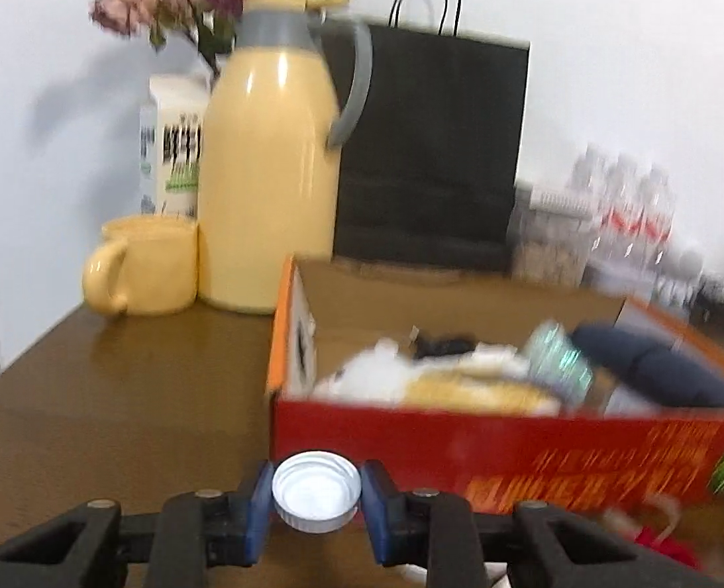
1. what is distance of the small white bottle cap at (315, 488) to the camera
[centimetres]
Approx. 12.9 centimetres.
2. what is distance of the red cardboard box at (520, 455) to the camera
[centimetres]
Approx. 20.4 centimetres.
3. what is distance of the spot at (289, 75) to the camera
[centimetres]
Approx. 42.1 centimetres.
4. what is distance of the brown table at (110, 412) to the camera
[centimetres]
Approx. 27.7 centimetres.
